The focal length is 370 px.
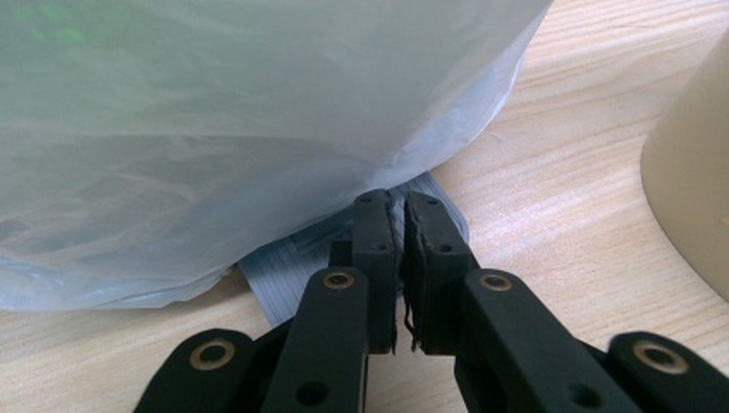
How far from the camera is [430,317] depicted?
0.249 feet

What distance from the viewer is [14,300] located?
0.279 ft

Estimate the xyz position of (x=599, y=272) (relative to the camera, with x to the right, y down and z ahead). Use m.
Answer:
(0.077, 0.022, 0.121)

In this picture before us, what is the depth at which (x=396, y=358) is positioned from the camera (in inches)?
4.22

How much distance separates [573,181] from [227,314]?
13.4 cm

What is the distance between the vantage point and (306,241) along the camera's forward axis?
115 mm

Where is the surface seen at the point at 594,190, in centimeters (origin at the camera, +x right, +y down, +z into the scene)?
(8.7, -0.6, 14.1)

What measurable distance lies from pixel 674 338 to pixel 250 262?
0.425 feet

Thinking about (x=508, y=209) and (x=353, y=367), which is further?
(x=508, y=209)

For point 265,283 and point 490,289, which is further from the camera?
point 265,283

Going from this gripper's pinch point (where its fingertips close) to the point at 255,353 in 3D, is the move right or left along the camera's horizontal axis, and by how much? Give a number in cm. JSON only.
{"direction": "left", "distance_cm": 2.6}

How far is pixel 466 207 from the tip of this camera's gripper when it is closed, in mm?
38

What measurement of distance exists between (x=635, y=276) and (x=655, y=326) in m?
0.02

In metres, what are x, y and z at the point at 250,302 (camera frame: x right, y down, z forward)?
(-0.036, 0.030, 0.116)

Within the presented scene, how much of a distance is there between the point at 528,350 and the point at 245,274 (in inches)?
3.53

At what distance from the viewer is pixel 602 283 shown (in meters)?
0.12

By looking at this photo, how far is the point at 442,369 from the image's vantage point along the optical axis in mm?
105

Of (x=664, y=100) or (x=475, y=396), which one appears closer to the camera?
(x=475, y=396)

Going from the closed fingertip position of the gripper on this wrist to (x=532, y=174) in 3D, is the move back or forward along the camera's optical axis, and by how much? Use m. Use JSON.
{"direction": "forward", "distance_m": 0.033}

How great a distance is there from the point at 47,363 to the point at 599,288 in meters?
0.17

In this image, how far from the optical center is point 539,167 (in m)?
0.15

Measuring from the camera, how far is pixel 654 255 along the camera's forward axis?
0.407 ft

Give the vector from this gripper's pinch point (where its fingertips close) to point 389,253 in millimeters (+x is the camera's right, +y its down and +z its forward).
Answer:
(-5, 2, -39)

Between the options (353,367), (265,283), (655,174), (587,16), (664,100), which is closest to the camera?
(353,367)

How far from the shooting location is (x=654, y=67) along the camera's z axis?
0.19 m

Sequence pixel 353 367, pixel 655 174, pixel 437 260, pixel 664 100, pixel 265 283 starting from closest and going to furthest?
1. pixel 353 367
2. pixel 437 260
3. pixel 265 283
4. pixel 655 174
5. pixel 664 100
